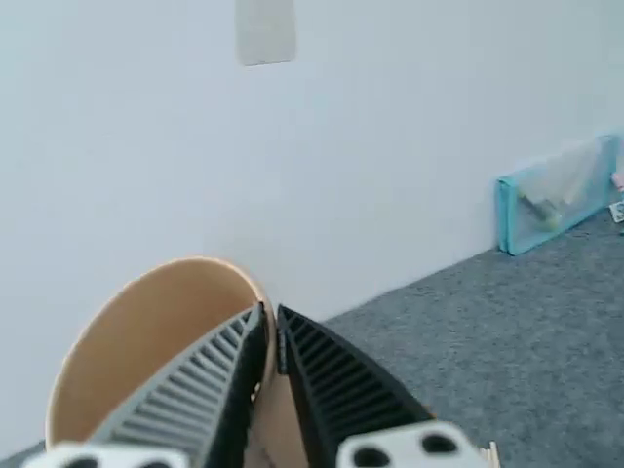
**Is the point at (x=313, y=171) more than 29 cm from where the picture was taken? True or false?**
True.

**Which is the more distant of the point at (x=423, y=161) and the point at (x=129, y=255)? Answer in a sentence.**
Out of the point at (x=423, y=161) and the point at (x=129, y=255), the one further from the camera is the point at (x=423, y=161).

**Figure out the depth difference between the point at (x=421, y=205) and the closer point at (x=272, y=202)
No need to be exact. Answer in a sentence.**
In this image, the point at (x=421, y=205) is behind the point at (x=272, y=202) by roughly 9 cm.

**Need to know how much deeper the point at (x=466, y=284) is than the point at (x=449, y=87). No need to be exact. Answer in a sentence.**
Along the optical axis, the point at (x=466, y=284) is offset behind the point at (x=449, y=87) by 10 cm.

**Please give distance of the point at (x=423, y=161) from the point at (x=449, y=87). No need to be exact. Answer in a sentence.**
As the crow flies, the point at (x=423, y=161) to the point at (x=449, y=87) is 9 cm.

